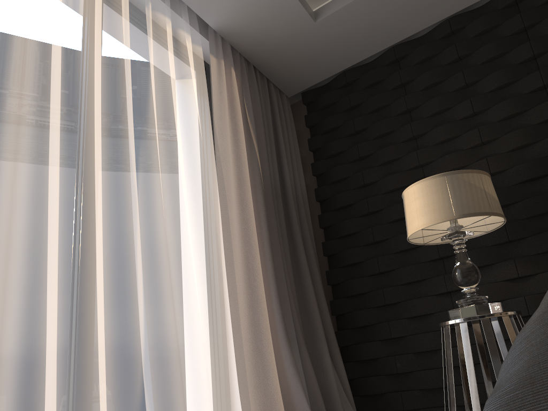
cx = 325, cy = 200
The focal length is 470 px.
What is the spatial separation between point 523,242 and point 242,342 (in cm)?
157

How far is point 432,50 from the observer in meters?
3.06

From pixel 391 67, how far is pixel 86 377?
8.51 feet

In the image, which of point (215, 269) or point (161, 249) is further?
point (215, 269)

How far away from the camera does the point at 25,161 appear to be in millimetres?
1546

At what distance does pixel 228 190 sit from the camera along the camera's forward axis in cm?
255

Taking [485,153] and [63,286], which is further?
[485,153]

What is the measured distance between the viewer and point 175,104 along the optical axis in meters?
2.34

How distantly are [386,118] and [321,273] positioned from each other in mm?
1149

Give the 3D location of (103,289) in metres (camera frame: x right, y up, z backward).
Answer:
(-0.77, -0.31, -1.63)

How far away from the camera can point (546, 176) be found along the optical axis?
99.9 inches

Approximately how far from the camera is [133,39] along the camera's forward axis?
224 centimetres

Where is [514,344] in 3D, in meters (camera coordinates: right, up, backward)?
(0.22, -0.17, -0.55)

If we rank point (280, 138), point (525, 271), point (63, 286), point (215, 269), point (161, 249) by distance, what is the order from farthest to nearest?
1. point (280, 138)
2. point (525, 271)
3. point (215, 269)
4. point (161, 249)
5. point (63, 286)

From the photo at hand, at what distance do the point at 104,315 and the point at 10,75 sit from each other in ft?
2.81

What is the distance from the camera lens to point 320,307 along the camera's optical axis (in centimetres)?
302

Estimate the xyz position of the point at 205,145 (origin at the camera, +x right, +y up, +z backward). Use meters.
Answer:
(-0.65, 0.30, -2.56)

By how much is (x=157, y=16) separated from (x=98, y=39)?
582 mm

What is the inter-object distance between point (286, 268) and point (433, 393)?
1.09m

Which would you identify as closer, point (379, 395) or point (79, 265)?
point (79, 265)

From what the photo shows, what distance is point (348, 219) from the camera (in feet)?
10.3

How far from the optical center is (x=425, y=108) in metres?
3.02

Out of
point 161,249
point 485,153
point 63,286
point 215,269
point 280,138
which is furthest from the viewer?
point 280,138
